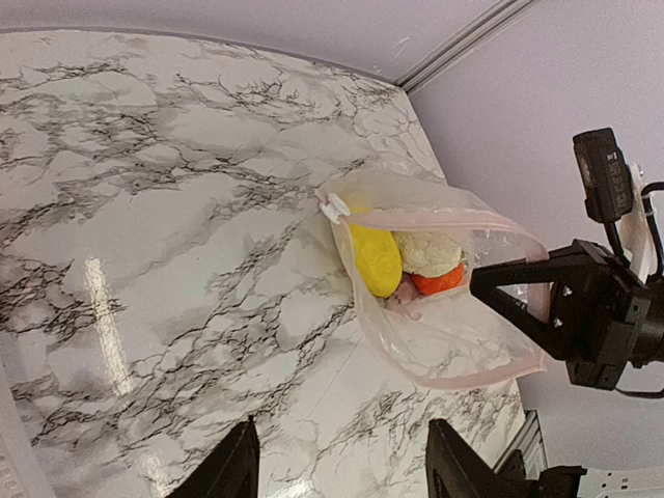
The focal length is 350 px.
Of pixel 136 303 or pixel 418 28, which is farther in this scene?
pixel 418 28

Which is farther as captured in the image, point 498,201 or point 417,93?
point 417,93

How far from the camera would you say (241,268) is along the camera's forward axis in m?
0.315

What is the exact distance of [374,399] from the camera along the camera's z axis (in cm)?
35.8

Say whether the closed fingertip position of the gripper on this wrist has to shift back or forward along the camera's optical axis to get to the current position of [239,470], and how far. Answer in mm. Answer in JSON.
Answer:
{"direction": "back", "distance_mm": 18}

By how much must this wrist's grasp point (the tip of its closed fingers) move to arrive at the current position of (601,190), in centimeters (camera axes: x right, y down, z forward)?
(14.6, -9.0, 6.3)

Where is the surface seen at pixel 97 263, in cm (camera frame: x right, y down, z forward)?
(-19.2, 0.6, 23.3)

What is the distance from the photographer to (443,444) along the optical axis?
7.6cm

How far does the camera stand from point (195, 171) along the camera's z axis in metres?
0.316

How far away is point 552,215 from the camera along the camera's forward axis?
523 millimetres

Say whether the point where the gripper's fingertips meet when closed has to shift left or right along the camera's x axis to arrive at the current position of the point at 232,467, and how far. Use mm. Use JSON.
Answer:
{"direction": "left", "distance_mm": 26}

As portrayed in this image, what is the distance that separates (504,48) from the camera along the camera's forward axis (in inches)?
20.58

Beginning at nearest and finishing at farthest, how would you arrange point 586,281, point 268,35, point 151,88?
point 586,281, point 151,88, point 268,35

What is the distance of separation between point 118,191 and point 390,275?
286mm

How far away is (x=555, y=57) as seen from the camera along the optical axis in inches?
18.09

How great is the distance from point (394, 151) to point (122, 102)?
1.326 feet

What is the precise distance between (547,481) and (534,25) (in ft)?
2.439

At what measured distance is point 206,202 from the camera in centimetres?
31.3

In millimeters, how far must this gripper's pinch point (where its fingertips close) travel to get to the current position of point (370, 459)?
287

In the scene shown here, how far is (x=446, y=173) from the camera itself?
0.664 m

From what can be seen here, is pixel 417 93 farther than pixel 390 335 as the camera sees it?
Yes

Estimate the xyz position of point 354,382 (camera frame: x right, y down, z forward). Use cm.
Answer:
(1.6, 13.2, 35.0)

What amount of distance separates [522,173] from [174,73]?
0.562 metres

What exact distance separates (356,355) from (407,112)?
0.475m

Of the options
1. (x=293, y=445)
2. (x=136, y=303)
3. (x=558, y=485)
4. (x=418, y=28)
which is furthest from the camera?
(x=418, y=28)

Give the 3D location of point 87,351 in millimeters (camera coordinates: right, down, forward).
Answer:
(-187, 71, 209)

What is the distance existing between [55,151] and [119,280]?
0.134 metres
